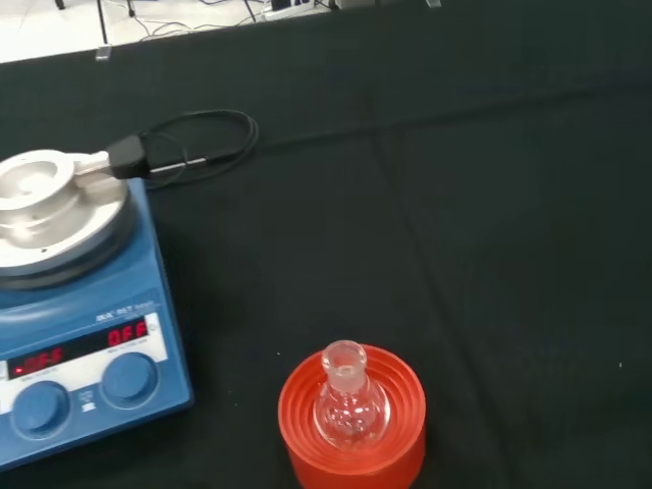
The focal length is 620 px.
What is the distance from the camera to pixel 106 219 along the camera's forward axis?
506 millimetres

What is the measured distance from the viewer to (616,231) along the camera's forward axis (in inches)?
21.71

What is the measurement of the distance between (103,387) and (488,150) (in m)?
0.438

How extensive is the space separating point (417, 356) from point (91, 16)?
2907 millimetres

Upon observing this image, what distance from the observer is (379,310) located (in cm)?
51.1

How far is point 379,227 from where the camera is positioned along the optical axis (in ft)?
1.915

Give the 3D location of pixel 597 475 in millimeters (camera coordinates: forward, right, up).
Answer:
(398, 170, -146)

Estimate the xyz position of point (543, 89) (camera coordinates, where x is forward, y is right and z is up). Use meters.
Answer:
(0.728, 0.249, 0.182)

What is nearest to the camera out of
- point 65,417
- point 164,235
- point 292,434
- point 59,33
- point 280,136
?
point 292,434

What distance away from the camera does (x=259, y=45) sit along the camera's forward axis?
0.877m

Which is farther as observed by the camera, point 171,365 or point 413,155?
point 413,155

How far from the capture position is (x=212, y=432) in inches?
17.54

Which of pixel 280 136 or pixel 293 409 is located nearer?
pixel 293 409

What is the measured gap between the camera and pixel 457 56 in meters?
0.804

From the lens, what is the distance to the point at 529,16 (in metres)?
0.861

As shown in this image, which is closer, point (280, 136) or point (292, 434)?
point (292, 434)

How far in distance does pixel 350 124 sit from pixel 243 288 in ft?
0.871

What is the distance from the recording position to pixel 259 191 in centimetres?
64.2

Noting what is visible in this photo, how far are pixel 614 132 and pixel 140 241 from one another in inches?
19.27

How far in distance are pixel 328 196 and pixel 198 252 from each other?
141mm

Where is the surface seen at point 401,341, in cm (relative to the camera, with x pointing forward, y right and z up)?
(48.6, 5.7, -7.5)

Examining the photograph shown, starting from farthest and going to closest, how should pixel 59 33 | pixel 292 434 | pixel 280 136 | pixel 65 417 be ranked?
pixel 59 33, pixel 280 136, pixel 65 417, pixel 292 434

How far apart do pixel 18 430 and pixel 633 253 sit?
493 millimetres
